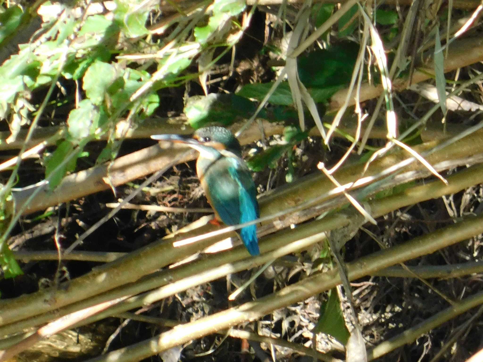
The real width of the green leaf located at (440, 73) is roughly 0.8cm.
Measured in 3D, the distance from the broad green leaf located at (285, 93) to the green leaf located at (440, 73) is 15.5cm.
Seen from the camera, the green leaf located at (440, 73) lies at a depth of 70.5cm.
Physically, the green leaf located at (440, 73) is about 7.2cm in length.
